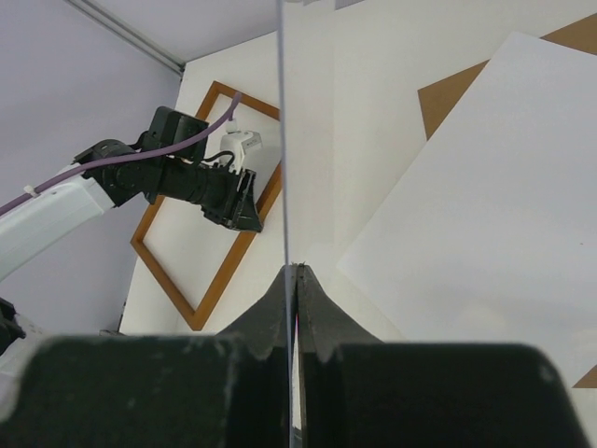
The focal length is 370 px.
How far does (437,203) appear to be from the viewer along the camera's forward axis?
48.0 centimetres

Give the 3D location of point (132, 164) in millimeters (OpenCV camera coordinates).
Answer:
(-205, -79, 446)

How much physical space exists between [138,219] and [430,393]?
1.030 metres

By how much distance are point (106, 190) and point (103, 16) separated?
63.5cm

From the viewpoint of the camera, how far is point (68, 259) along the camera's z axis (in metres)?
0.839

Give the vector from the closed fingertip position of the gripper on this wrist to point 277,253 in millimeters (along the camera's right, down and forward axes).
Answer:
(-36, 24, 475)

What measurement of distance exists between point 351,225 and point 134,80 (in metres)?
0.731

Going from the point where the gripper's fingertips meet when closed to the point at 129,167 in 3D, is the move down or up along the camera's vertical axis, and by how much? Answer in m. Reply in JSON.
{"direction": "up", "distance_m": 0.093}

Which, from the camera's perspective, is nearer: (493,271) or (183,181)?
(493,271)

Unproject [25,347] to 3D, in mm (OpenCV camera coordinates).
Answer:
(-345, 149, 454)

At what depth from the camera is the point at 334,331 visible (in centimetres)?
8.0

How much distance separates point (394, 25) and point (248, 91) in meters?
0.326

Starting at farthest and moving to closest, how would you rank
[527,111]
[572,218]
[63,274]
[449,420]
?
[63,274] > [527,111] > [572,218] > [449,420]

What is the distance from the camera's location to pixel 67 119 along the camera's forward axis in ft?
2.664

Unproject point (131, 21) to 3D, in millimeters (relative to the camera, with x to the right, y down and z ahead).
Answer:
(-399, -493, 857)

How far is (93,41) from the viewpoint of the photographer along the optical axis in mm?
842

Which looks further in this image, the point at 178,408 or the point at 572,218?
the point at 572,218

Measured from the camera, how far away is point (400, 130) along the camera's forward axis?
538 millimetres

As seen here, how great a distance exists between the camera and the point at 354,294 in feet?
1.711

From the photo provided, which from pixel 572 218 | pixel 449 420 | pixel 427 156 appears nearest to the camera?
pixel 449 420

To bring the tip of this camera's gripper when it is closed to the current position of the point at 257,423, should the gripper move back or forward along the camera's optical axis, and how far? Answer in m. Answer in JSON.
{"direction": "back", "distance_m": 0.101}

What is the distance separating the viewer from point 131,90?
36.37 inches

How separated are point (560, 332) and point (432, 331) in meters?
0.131

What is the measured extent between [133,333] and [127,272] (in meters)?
0.197

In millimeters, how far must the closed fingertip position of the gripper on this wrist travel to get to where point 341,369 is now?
117

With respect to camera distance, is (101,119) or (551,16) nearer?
(551,16)

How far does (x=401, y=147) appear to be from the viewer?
1.746 ft
